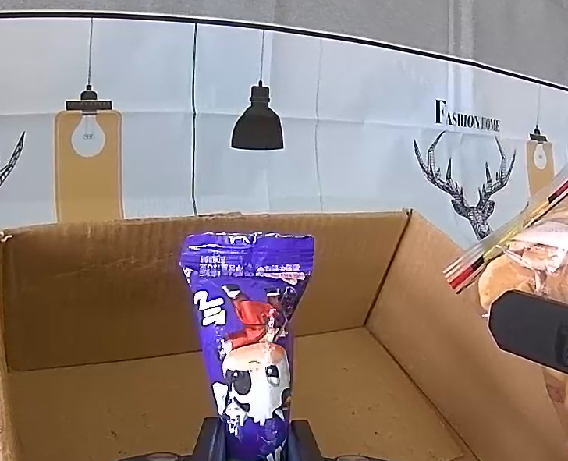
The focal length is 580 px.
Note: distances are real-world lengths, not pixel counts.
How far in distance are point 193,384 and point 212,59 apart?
0.316 meters

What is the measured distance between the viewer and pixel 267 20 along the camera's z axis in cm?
54.9

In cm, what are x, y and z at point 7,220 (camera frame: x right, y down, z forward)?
(-23.5, -1.3, 45.6)

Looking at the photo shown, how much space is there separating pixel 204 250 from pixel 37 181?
36.3cm

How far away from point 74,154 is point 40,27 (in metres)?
0.119

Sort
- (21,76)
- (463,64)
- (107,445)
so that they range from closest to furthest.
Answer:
(107,445), (21,76), (463,64)

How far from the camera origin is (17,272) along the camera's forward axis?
0.284 m

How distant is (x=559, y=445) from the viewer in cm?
29.0

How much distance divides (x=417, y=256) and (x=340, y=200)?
23.3 centimetres

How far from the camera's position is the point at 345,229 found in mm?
376

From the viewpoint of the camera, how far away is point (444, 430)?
1.178 ft

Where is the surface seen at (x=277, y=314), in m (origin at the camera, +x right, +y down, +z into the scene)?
(-0.002, 0.022, 0.154)

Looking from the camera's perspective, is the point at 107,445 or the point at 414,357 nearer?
the point at 107,445

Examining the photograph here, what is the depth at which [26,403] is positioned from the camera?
0.301m

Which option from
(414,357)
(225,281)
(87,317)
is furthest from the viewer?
(414,357)

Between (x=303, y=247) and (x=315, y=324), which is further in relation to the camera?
(x=315, y=324)

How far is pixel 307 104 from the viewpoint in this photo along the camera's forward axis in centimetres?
58.7

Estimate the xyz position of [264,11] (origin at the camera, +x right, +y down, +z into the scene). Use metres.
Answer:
(-0.017, -0.218, 0.546)

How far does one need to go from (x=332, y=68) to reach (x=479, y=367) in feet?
1.195

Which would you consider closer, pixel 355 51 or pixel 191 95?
pixel 191 95

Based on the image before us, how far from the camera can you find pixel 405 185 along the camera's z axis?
2.163 feet

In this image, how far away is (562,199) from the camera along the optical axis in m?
0.201

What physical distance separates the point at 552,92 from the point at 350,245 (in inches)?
22.65
